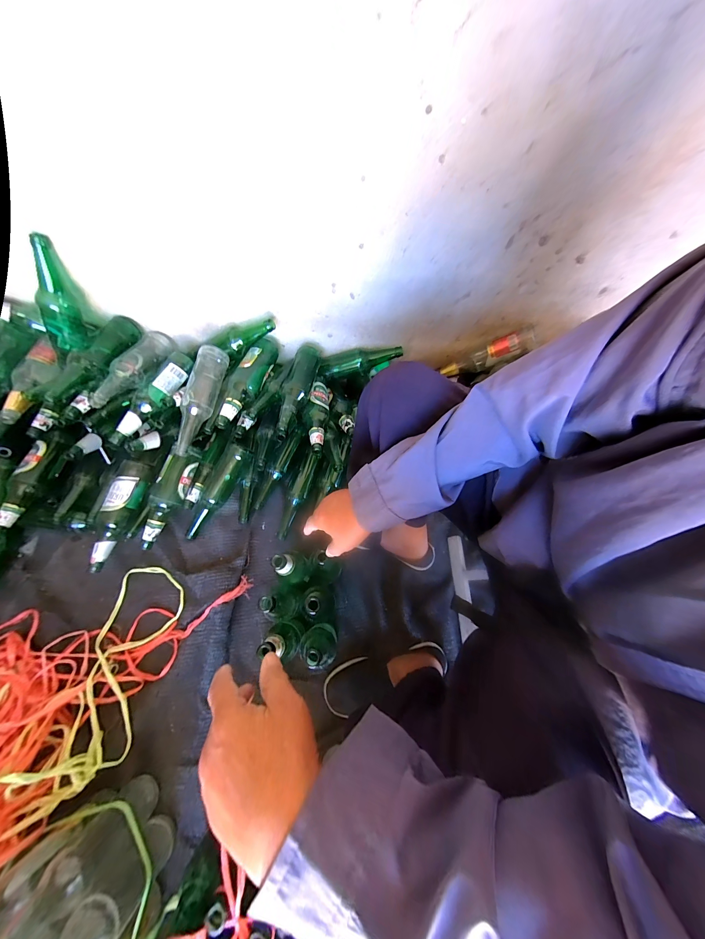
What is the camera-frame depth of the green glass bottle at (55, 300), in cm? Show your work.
Edges: (34, 232), (75, 351)
Physical size across the view ≈ 26.3 cm
Size in pixels = √((75 - 34)² + (351 - 232)²) = 126 px
Focal length ≈ 300 px
Distance from the camera = focal length × physical size / size in pixels = 300 × 26.3 / 126 = 62.6 cm
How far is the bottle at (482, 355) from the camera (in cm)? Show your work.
Edges: (444, 375), (535, 335)
Physical size across the view ≈ 27.1 cm
Size in pixels = √((535 - 444)² + (375 - 335)²) = 99 px
Distance from the camera = focal length × physical size / size in pixels = 300 × 27.1 / 99 = 82.1 cm
